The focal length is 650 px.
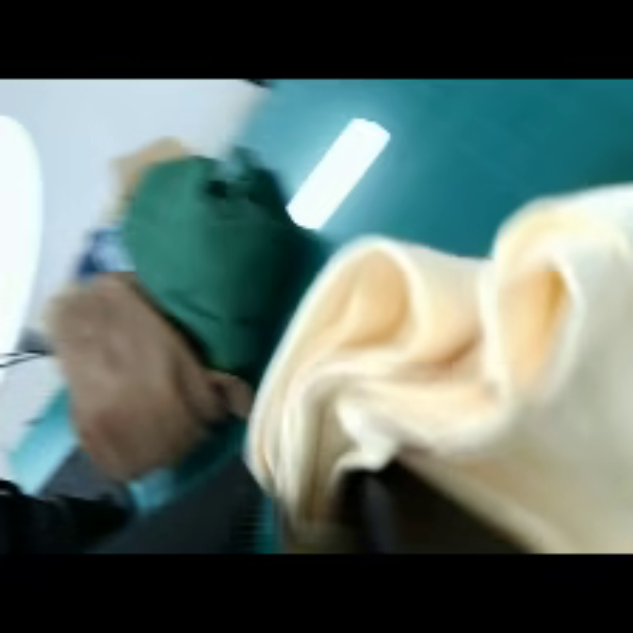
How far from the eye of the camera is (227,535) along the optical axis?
12.4 centimetres

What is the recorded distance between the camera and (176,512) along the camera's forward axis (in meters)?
0.121

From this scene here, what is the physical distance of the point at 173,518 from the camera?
11.9cm
